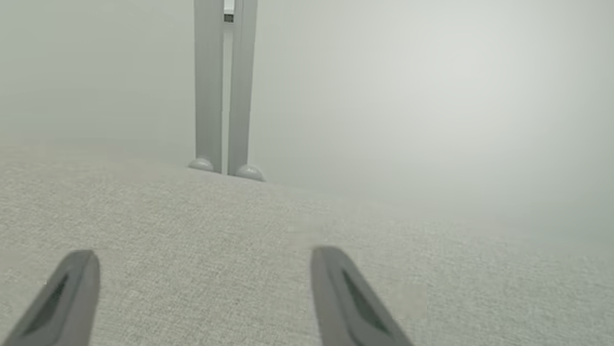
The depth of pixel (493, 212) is 71.9 centimetres.
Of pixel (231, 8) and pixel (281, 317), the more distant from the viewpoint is pixel (231, 8).
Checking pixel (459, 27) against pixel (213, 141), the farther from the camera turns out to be pixel (213, 141).
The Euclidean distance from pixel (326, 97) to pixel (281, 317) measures 45.4 centimetres.
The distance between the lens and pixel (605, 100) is 64.8 centimetres.
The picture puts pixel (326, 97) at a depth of 70.3 centimetres.
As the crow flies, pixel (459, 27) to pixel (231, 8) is 26.2 centimetres.
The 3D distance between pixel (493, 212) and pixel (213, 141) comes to 37.1 centimetres.
